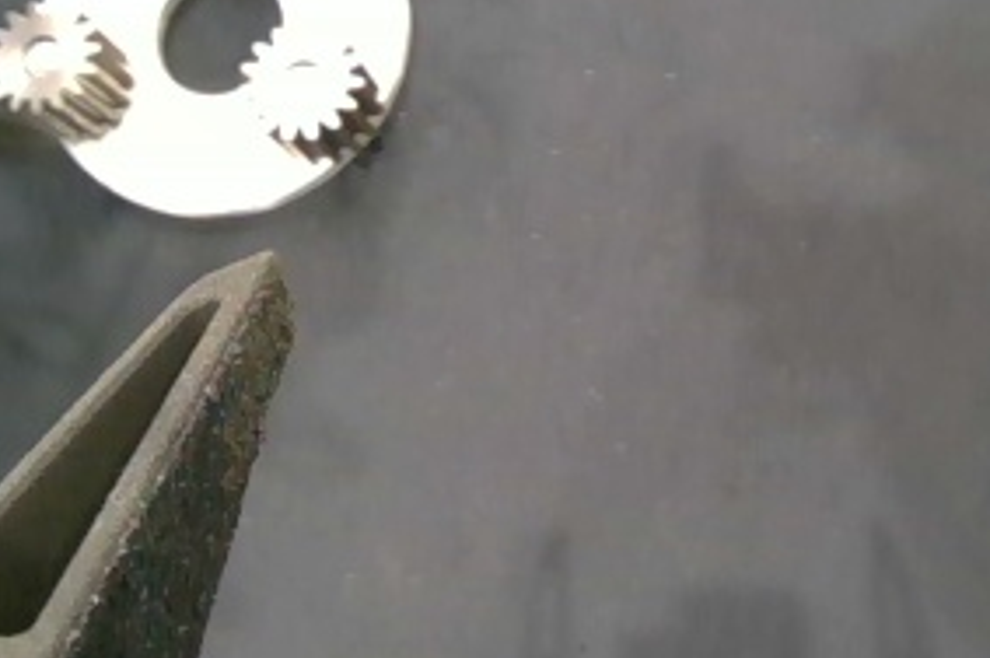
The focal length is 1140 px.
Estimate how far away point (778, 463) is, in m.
0.371
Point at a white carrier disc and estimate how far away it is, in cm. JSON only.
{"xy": [232, 43], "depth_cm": 41.6}
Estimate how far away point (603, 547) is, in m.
0.371
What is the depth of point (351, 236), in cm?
39.8
